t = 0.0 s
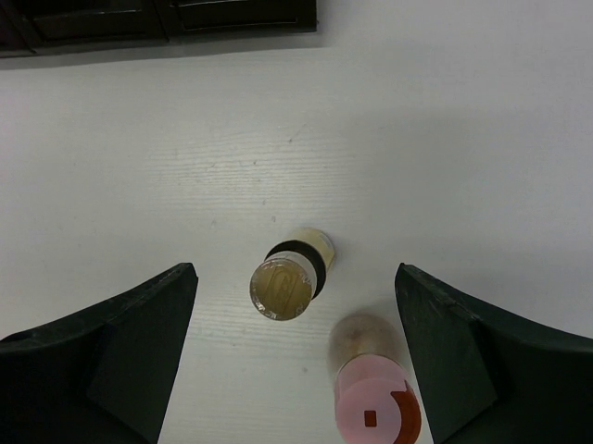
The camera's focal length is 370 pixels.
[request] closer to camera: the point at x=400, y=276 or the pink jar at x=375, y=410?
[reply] The point at x=400, y=276.
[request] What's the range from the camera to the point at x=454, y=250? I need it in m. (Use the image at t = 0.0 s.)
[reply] 0.294 metres.
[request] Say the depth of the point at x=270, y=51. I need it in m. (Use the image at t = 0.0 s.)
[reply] 0.311 metres.
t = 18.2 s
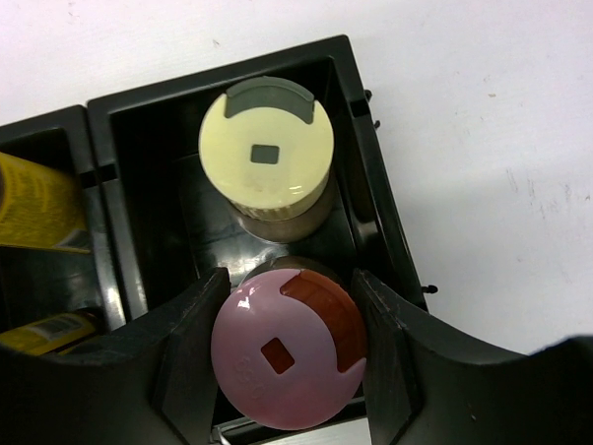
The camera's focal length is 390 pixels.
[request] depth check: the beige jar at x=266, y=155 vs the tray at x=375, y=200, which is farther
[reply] The tray.
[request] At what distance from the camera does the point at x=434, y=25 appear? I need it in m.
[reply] 0.252 metres.
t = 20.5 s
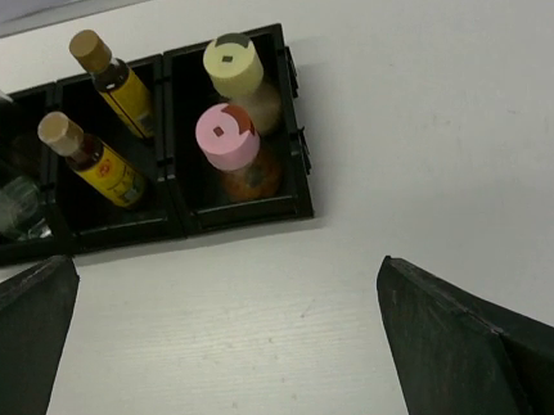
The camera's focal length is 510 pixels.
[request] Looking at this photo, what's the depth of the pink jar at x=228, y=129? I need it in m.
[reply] 0.410 metres.
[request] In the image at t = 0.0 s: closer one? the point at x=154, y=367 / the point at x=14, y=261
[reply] The point at x=154, y=367.
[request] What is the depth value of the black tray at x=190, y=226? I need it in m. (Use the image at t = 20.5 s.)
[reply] 0.470 metres.
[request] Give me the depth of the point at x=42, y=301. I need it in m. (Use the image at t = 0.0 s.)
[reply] 0.337 metres.
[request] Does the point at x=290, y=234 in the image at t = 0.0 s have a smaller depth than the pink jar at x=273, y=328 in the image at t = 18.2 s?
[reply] No.
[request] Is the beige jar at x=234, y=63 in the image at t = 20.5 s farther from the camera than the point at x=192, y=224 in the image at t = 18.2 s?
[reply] Yes.
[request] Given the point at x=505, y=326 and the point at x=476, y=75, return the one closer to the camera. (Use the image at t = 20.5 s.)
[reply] The point at x=505, y=326.
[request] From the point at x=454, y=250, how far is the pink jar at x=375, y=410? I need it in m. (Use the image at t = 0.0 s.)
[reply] 0.151 metres.
